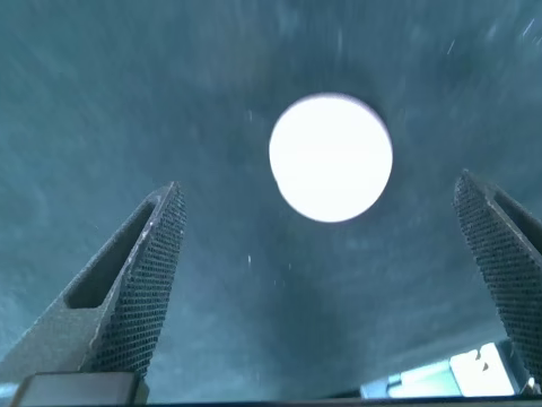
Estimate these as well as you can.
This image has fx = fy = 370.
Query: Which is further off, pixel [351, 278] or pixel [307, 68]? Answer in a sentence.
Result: I'd go with pixel [351, 278].
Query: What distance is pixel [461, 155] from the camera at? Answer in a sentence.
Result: I'd estimate 220 mm.
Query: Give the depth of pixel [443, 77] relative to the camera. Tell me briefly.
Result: Around 195 mm.
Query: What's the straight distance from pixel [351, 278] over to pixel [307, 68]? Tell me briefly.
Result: roughly 165 mm
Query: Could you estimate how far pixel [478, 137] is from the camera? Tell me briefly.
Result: Looks like 214 mm.
